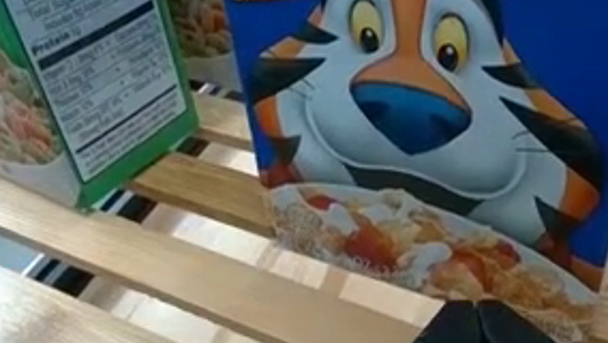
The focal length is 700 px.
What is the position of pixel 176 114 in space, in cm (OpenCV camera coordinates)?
(-3.3, -1.5, 19.5)

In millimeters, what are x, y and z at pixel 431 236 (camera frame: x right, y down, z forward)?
(24, 12, 128)

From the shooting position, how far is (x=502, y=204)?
0.115 meters

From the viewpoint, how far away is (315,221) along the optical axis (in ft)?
0.475

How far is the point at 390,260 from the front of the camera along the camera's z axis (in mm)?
139

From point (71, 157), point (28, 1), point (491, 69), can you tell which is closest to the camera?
point (491, 69)

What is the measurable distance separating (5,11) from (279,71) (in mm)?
60

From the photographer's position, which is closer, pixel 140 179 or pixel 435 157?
pixel 435 157

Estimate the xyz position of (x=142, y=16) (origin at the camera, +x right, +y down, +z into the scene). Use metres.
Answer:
(-0.037, -0.037, 0.176)

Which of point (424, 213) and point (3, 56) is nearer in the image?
point (424, 213)

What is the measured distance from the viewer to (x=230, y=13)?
12.6 cm

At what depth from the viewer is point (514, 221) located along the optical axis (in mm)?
116

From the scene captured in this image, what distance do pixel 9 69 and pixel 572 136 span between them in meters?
0.119

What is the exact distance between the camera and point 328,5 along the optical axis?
4.44 inches

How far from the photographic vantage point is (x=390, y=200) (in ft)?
0.424

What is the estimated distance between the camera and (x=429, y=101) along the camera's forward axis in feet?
0.367

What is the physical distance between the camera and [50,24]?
0.517ft

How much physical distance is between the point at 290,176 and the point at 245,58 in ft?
0.083

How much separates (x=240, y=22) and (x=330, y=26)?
0.73 inches

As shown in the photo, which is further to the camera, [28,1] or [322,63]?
[28,1]

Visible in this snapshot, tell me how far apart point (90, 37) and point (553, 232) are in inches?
4.39

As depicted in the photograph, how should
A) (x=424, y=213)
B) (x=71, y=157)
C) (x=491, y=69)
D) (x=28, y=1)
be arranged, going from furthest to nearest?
(x=71, y=157)
(x=28, y=1)
(x=424, y=213)
(x=491, y=69)
